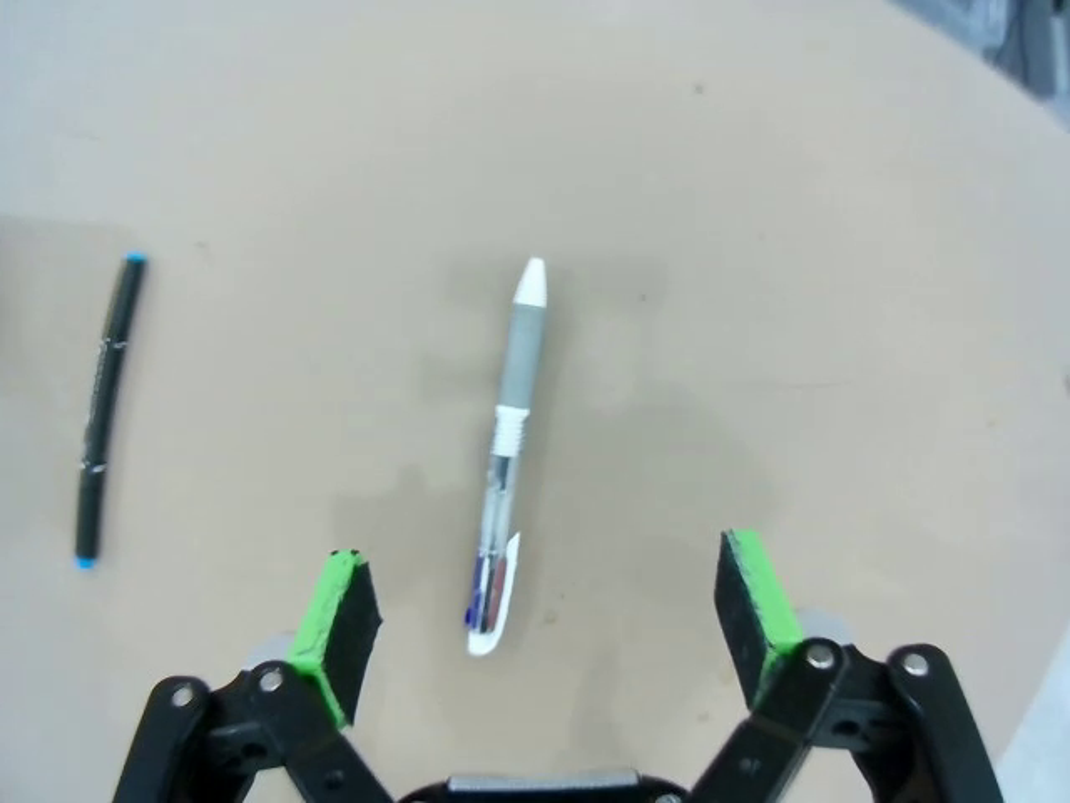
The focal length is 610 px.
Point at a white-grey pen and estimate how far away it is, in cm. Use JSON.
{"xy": [499, 547], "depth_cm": 21.0}
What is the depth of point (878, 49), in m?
0.206
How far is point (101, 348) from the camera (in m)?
0.202
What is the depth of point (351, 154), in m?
0.202
